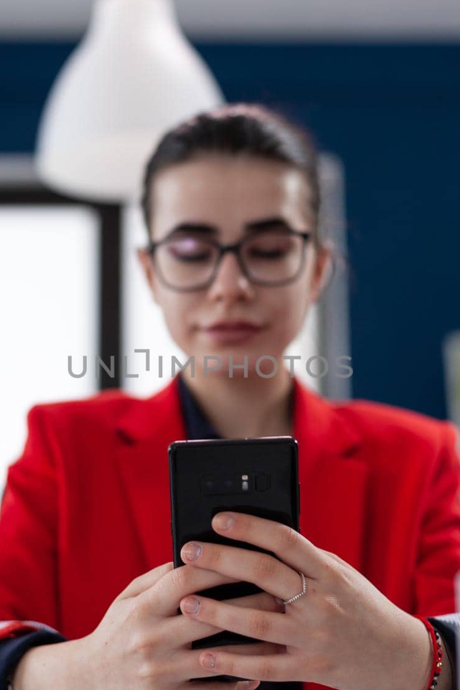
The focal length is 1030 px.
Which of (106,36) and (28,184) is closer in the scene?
(106,36)

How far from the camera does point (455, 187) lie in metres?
3.21

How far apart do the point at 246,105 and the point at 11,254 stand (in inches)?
85.3

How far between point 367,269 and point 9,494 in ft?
7.56

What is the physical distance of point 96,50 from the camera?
160 cm

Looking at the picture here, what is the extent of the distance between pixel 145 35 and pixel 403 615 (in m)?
1.14

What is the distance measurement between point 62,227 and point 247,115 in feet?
7.37

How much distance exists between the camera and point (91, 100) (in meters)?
1.56

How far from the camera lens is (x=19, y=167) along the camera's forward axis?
316 cm

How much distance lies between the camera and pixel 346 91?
3.22m

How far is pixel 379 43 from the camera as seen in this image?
10.5 feet

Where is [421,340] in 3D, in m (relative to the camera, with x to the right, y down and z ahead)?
(0.58, -0.01, 3.13)

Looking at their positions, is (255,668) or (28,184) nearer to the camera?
(255,668)

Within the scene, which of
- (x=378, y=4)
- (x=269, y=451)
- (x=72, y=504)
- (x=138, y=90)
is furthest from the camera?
(x=378, y=4)

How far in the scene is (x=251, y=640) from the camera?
65 centimetres

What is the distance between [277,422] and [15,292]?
2216 millimetres

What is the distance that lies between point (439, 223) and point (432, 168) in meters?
0.17

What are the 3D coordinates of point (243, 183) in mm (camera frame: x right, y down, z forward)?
(13, -153, 983)

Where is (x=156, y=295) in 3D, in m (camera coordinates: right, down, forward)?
(-0.07, -0.05, 1.03)

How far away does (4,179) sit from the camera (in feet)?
10.5

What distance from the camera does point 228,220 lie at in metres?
0.96

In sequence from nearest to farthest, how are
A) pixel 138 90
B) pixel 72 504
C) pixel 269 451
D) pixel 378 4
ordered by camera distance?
pixel 269 451 < pixel 72 504 < pixel 138 90 < pixel 378 4

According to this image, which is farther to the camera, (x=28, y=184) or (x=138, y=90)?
(x=28, y=184)
